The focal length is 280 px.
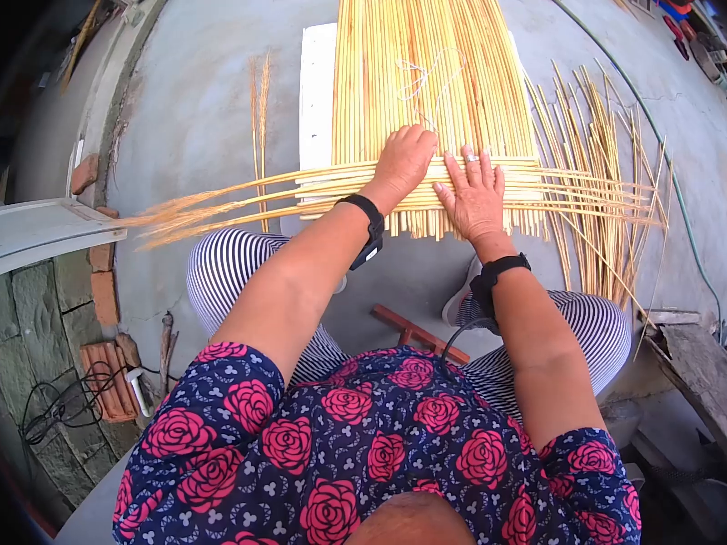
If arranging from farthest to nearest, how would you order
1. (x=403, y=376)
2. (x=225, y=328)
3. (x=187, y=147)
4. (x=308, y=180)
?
1. (x=187, y=147)
2. (x=308, y=180)
3. (x=403, y=376)
4. (x=225, y=328)

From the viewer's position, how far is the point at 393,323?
0.726 m

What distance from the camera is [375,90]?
0.416 meters

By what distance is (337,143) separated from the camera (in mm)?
442

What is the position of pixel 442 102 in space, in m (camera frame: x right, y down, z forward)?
(0.131, -0.299, 0.408)

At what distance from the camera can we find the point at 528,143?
414mm

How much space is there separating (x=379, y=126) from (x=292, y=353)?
15.00 inches

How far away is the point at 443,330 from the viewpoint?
2.423 feet

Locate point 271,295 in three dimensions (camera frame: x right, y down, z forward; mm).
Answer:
(-80, 19, 233)

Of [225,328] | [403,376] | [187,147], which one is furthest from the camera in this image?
[187,147]

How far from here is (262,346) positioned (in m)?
0.204

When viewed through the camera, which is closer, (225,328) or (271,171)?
(225,328)

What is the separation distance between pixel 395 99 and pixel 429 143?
0.408 feet

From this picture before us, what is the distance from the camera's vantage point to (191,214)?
18.42 inches

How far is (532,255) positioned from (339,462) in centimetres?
77.3

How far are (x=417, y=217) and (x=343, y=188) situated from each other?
0.432ft

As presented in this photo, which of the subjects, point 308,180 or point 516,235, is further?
point 516,235

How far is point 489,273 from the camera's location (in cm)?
35.7

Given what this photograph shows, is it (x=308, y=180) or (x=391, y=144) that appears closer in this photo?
(x=391, y=144)

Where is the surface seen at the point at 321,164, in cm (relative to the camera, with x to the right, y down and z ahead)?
(-7.4, -18.6, 45.3)

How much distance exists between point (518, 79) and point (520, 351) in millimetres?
498

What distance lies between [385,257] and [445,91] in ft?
1.449

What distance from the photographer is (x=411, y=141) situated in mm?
378
